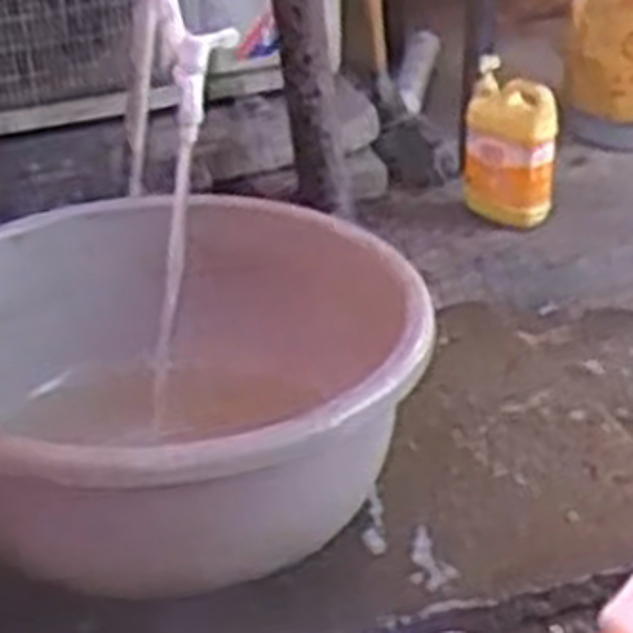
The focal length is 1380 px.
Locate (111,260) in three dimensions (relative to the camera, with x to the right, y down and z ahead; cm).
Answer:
(-25.6, -6.9, 173.2)

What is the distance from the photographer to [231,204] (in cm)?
172.2

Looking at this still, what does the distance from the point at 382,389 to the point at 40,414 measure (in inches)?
23.05

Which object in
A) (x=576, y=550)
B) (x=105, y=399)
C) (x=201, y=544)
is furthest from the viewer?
(x=105, y=399)

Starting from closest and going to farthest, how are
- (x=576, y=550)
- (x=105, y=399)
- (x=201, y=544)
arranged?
1. (x=201, y=544)
2. (x=576, y=550)
3. (x=105, y=399)

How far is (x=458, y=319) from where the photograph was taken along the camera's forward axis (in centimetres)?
200.4

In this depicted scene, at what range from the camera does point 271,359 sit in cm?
178.0

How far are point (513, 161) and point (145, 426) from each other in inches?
36.55

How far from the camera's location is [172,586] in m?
1.357

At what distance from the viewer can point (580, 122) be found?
8.918 feet

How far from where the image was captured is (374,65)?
2.916 meters

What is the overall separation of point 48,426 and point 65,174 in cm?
80.1

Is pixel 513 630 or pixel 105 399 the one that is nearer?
pixel 513 630

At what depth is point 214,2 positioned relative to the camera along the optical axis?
254.0 centimetres

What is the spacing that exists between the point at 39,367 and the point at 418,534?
0.533 metres

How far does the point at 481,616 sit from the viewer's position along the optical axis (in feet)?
4.609

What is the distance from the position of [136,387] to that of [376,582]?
501 millimetres

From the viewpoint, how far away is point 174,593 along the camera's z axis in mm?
1369

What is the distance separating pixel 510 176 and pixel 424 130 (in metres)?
0.344

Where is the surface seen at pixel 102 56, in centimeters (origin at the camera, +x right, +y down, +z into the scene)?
(-38.6, -46.2, 254.1)

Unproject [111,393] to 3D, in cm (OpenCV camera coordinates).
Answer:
(-26.4, 9.9, 176.7)
